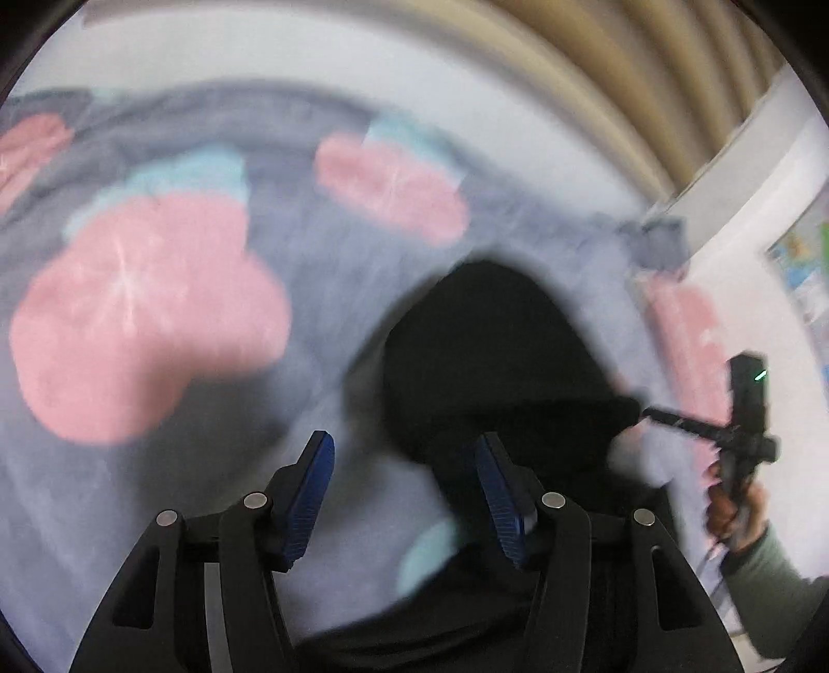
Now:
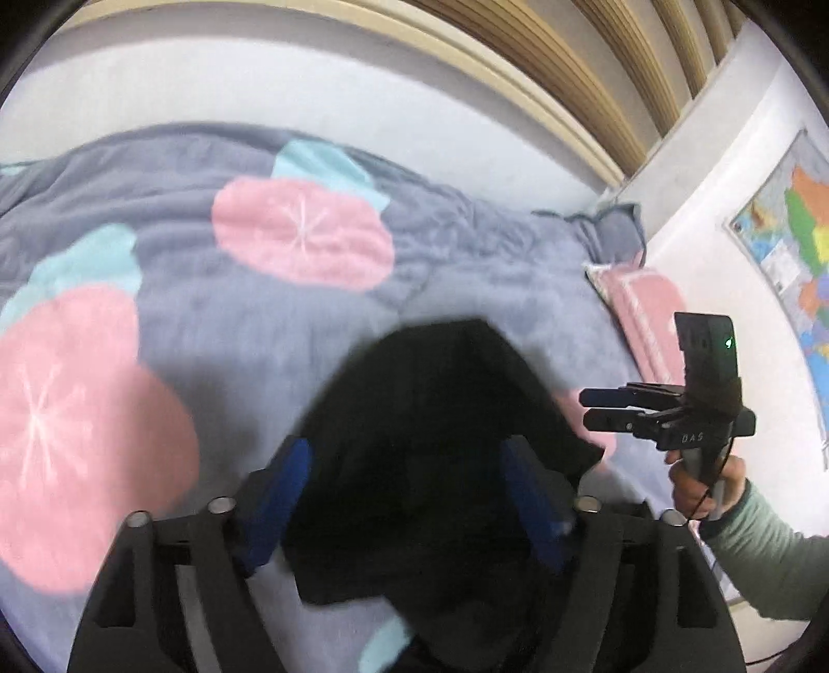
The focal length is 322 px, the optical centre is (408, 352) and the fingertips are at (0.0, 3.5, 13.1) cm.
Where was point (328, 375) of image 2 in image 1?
[412, 287]
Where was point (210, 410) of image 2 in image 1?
[307, 297]
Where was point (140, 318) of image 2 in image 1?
[248, 221]
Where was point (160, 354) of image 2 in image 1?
[265, 251]
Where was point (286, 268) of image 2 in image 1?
[379, 209]
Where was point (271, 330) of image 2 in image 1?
[368, 248]
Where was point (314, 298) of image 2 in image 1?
[403, 235]
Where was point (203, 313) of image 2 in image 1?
[306, 229]
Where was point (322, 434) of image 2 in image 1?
[393, 351]
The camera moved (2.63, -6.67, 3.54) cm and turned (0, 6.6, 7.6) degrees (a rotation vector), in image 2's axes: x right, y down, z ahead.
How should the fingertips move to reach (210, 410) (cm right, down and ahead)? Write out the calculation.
Same point in image 1: (307, 297)
Lens distortion: too large to triangulate
Estimated depth ≈ 17.8 cm
Right of the camera ≈ -12.9 cm
Down from the camera ≈ 3.7 cm
From the fingertips = (right, down, depth) - fingertips = (-12.9, 3.7, 17.8) - (0.0, 3.5, 13.1) = (-12.9, 0.2, 4.7) cm
Between the fingers? no
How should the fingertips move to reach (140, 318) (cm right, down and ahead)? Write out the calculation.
Same point in image 1: (248, 221)
Lens distortion: too large to triangulate
Estimated depth ≈ 17.3 cm
Right of the camera ≈ -19.6 cm
Down from the camera ≈ -2.5 cm
From the fingertips = (right, down, depth) - fingertips = (-19.6, -2.5, 17.3) - (0.0, 3.5, 13.1) = (-19.6, -6.0, 4.2) cm
Between the fingers? no
